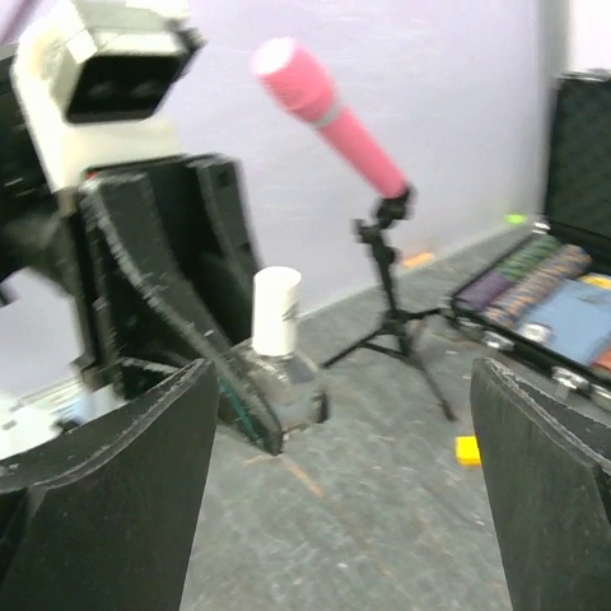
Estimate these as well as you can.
From the camera's view, if the gripper moved a little leftward, would the space between it and the yellow block at pixel [462, 448] get smaller or larger? Answer: Larger.
If the gripper is at the image centre, which way, left or right, must it move in the image to get away from the yellow block at pixel [462, 448]? Answer: Left.
Taking the top-left corner as the origin, which would have the minimum y pixel coordinate, the white cap at pixel [275, 302] or the yellow block at pixel [462, 448]? Answer: The white cap.
A rope from the camera is just long enough to reach the bottle at pixel [283, 372]. Would it reach the yellow block at pixel [462, 448] too? Answer: No.
